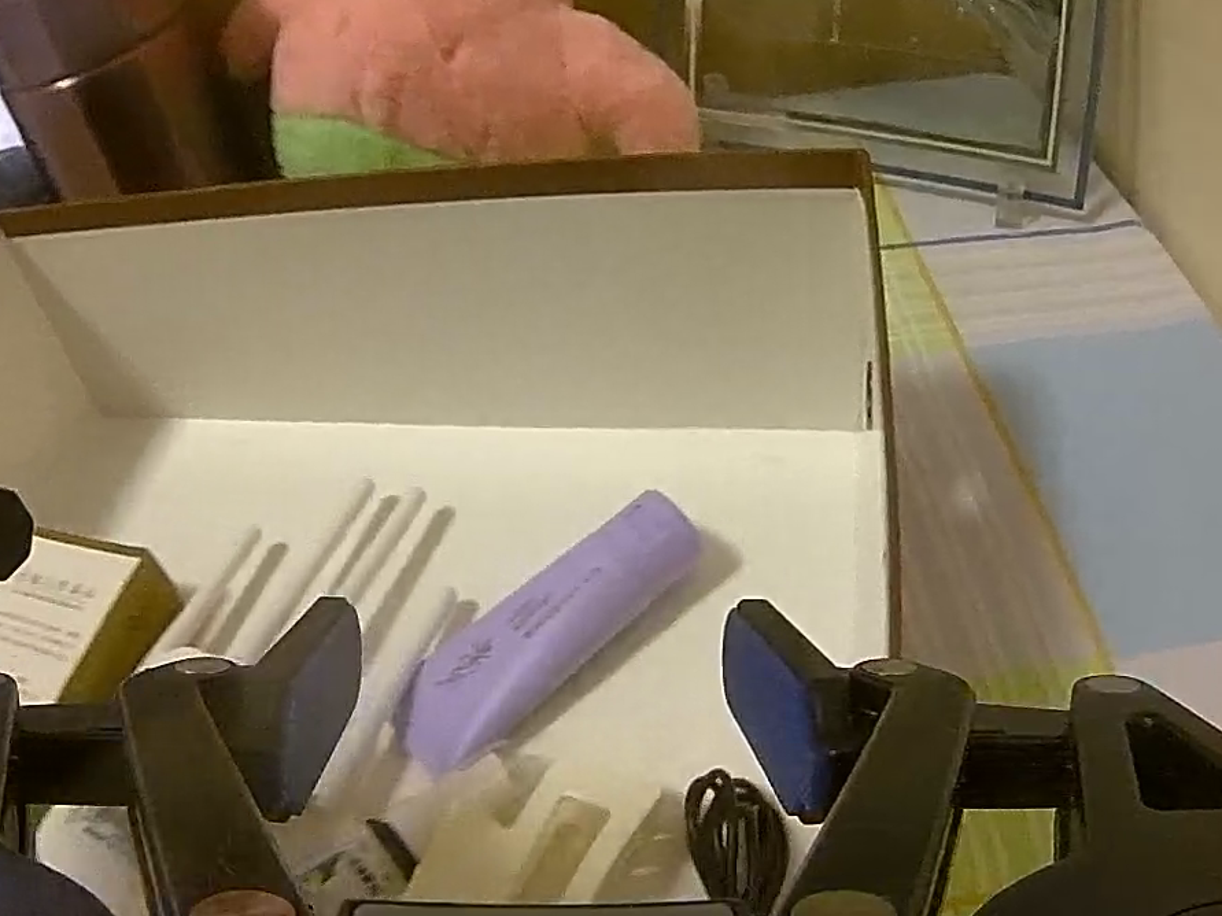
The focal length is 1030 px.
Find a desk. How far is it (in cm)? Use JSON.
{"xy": [1160, 416], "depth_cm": 33.6}
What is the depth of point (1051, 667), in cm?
27.7
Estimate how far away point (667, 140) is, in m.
0.436
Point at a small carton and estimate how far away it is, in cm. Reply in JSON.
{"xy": [72, 615], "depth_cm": 31.5}
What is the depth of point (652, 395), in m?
0.367
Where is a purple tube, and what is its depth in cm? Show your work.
Location: (557, 608)
Endpoints: (406, 750), (679, 510)
Size in pixels = sqrt((679 - 406)^2 + (750 - 510)^2) = 363 px
Real size: about 11.1 cm
Depth = focal length * real size / size in pixels = 1030 * 11.1 / 363 = 31.5 cm
